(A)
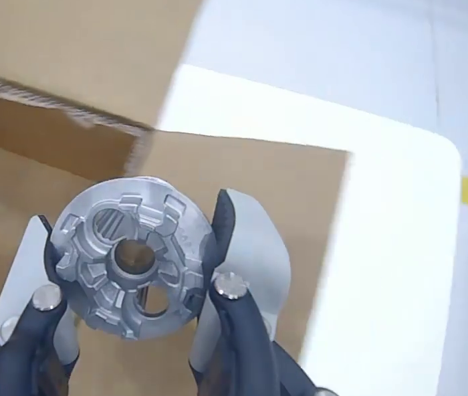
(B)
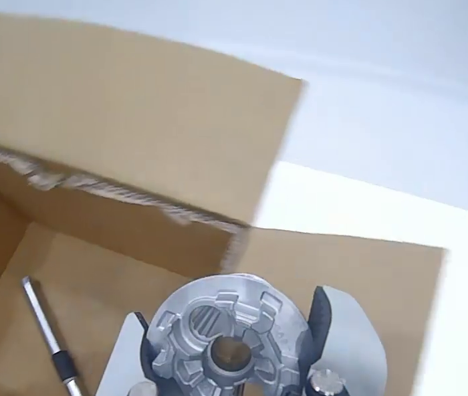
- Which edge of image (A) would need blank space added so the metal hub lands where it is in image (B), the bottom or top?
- Top.
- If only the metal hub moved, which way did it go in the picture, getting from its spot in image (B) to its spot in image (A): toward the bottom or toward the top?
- Toward the top.
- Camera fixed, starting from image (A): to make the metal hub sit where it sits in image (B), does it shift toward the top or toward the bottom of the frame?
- Toward the bottom.
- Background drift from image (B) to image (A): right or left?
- Left.
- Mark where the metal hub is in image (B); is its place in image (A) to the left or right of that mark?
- Left.
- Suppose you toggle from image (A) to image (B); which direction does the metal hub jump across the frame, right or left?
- Right.
